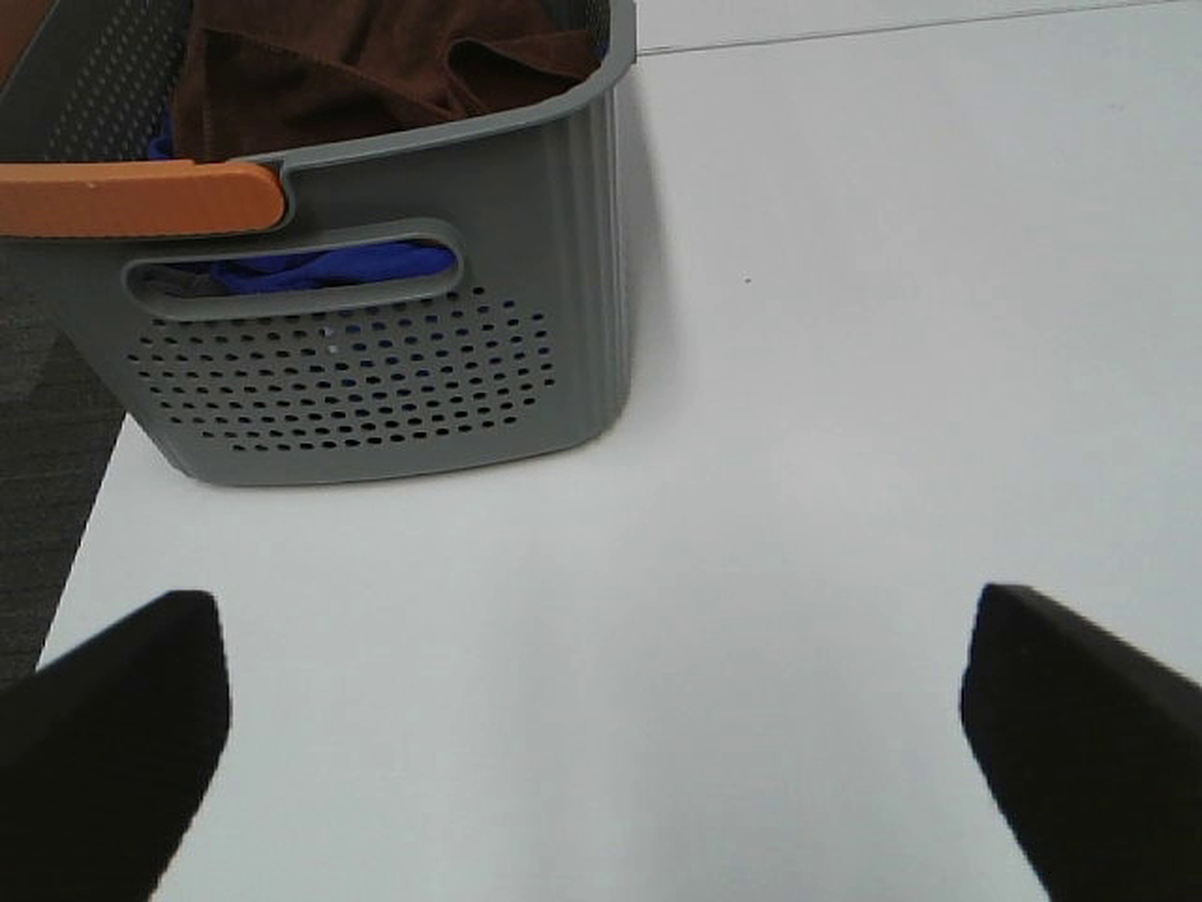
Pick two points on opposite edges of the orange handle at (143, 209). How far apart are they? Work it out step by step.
Real size ≈ 2.4 cm
Edges: (143, 162), (143, 237)
Apparent size = 237 - 162 = 75 px
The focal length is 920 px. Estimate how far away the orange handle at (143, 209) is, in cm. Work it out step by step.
Depth = focal length * real size / apparent size = 920 * 2.4 / 75 = 29.4 cm
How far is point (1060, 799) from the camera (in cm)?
10.2
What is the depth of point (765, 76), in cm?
64.7
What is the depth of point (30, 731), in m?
0.083
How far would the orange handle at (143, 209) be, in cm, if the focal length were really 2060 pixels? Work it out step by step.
Depth = focal length * real size / apparent size = 2060 * 2.4 / 75 = 65.9 cm
